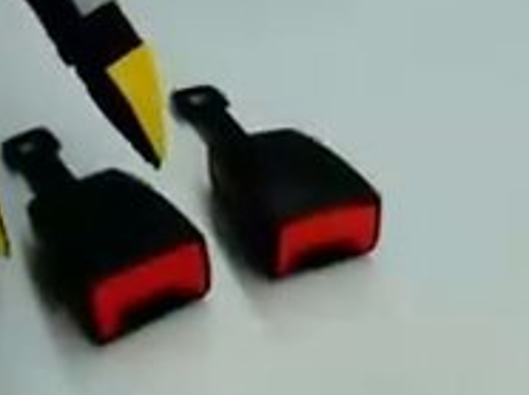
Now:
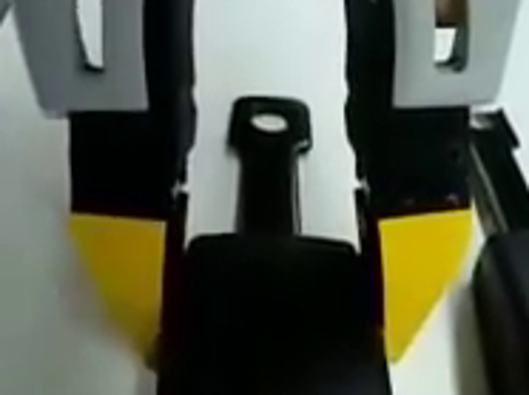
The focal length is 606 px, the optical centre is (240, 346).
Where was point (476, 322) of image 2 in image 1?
[218, 203]
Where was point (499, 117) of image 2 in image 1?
[211, 91]
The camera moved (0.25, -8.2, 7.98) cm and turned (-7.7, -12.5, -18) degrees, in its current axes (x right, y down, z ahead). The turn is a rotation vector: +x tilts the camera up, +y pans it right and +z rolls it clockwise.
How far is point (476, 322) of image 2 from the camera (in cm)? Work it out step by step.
Match in image 1: (218, 203)
Lens distortion: too large to triangulate
Depth ≈ 16.9 cm
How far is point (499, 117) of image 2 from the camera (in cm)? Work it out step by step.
Match in image 1: (211, 91)
Lens distortion: too large to triangulate
Depth ≈ 20.9 cm
